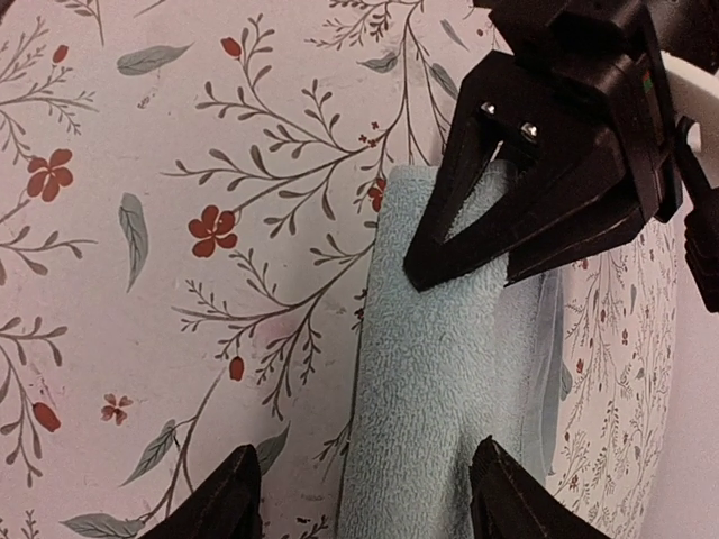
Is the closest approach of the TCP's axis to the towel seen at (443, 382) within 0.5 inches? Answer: No
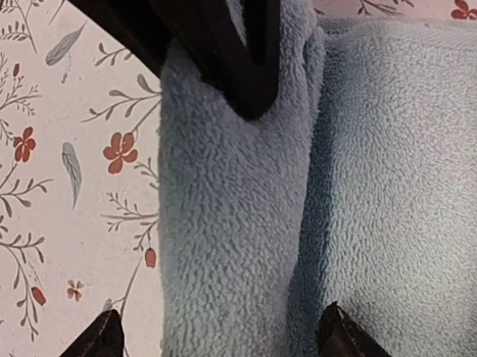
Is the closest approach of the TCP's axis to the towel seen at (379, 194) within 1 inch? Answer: No
